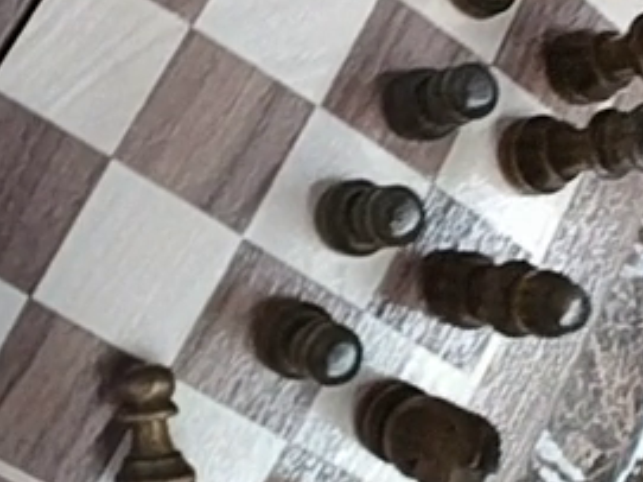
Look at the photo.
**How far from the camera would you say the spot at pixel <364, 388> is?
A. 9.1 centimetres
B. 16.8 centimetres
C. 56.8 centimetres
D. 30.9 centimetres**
B. 16.8 centimetres

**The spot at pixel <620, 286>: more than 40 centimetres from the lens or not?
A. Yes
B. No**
B. No

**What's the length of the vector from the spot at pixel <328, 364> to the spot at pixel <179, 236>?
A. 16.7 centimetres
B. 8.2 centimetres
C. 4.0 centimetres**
C. 4.0 centimetres

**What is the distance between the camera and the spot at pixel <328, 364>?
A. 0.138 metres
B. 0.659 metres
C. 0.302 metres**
A. 0.138 metres

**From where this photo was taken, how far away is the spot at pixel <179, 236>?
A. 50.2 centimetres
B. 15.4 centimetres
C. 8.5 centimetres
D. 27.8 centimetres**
B. 15.4 centimetres

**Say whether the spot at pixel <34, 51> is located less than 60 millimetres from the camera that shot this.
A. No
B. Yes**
A. No

